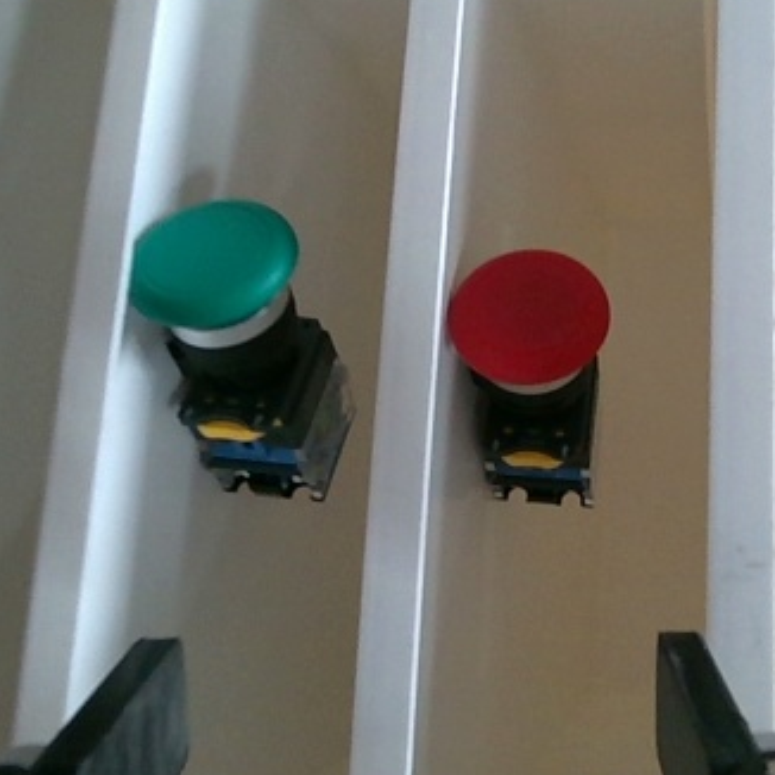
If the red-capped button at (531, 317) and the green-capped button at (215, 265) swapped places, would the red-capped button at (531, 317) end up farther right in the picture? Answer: no
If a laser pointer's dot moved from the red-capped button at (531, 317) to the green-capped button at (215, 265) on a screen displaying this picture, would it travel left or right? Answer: left
